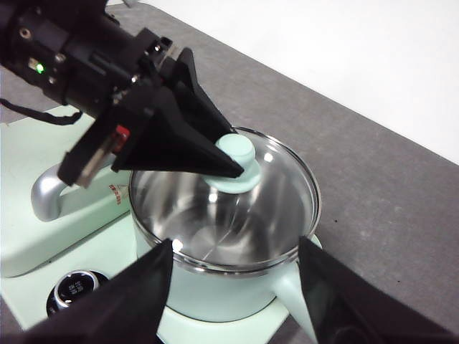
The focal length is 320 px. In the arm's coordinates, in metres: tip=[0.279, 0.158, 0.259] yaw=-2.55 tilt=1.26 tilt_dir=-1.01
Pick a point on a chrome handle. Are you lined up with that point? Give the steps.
Chrome handle: at (48, 186)
Spot straight below the gripper: below the image
Error right in the image ≈ -0.146 m
Error up in the image ≈ 0.123 m
Image right, in the arm's axes = (cos(yaw), sin(yaw)) = (cos(-2.55), sin(-2.55)) = (-0.830, -0.558)
Image up, in the arm's axes = (-sin(yaw), cos(yaw)) = (0.558, -0.830)
Move = error right × image right + error up × image up = -0.146 × (-0.830, -0.558) + 0.123 × (0.558, -0.830) = (0.190, -0.021) m
Goal = tip + move = (0.279, 0.158) + (0.190, -0.021) = (0.469, 0.137) m
Length of the move = √(0.190² + (-0.021)²) = 0.191 m
Lined up (within 0.02 m)? 0.191 ≥ 0.02, so no
